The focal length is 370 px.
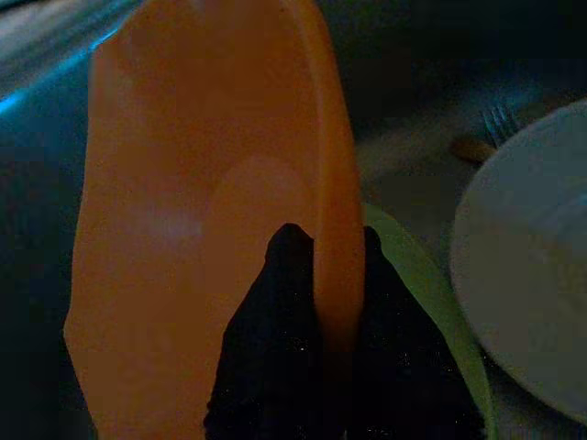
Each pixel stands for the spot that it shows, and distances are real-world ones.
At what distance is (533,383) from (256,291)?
0.18m

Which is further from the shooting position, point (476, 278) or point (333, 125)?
point (476, 278)

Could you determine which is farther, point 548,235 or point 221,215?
point 548,235

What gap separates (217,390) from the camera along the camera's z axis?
0.06m

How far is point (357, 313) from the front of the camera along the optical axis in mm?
64

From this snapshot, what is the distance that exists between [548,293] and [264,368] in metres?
0.22

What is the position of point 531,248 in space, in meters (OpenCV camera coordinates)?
(0.145, 0.021, 0.222)

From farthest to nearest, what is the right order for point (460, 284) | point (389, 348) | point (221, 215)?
point (460, 284)
point (221, 215)
point (389, 348)

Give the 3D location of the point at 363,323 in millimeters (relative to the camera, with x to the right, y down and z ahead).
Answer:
(12, 18, 62)

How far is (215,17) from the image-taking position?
0.393 feet

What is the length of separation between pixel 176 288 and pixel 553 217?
0.22 m

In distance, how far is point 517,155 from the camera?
0.23 metres

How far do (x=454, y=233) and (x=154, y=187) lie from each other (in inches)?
6.73

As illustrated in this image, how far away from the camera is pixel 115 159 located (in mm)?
185

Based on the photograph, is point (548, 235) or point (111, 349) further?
point (548, 235)

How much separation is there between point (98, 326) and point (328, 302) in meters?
0.17

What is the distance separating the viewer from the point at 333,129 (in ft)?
0.23

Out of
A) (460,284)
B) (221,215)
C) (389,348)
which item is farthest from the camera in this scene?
(460,284)

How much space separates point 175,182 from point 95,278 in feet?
0.23

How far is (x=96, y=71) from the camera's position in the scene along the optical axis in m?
0.19

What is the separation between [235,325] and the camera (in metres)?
0.07

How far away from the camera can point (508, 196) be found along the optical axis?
23.0 centimetres

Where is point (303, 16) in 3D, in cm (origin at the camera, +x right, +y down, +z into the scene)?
(0.3, -4.3, 8.0)
